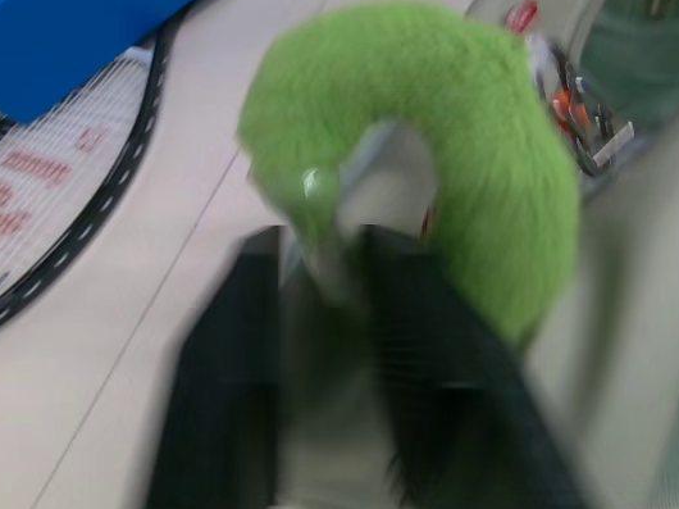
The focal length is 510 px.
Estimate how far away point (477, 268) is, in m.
0.08
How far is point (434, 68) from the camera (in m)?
0.08
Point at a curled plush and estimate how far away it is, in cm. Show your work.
Pixel: (470, 154)
Edge pixels: (262, 63), (578, 221)
Apparent size = sqrt((578 - 262)^2 + (221 - 63)^2) = 353 px
True size ≈ 5.8 cm
Depth = focal length * true size / apparent size = 510 * 5.8 / 353 = 8.4 cm
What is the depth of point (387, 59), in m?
0.08
